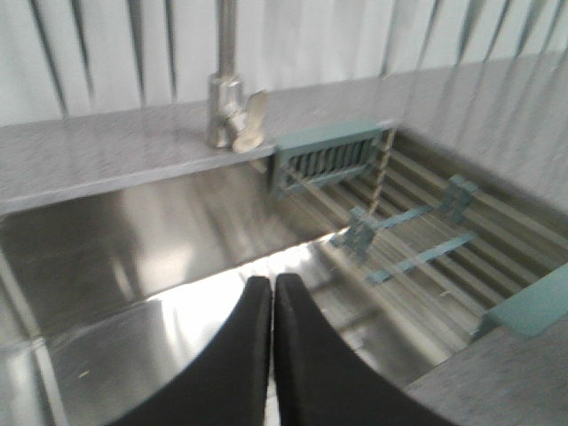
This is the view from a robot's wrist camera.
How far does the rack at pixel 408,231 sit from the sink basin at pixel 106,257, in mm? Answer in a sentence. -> It's about 391 millimeters.
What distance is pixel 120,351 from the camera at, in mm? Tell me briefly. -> About 512 millimeters.
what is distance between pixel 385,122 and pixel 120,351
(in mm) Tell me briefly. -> Somewhere around 496 millimeters.
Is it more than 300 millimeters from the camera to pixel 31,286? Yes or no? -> Yes
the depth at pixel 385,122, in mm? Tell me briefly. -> 690 millimeters.
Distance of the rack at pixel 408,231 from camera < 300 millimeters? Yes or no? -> No
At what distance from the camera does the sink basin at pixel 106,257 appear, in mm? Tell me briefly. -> Somewhere near 537 millimeters.
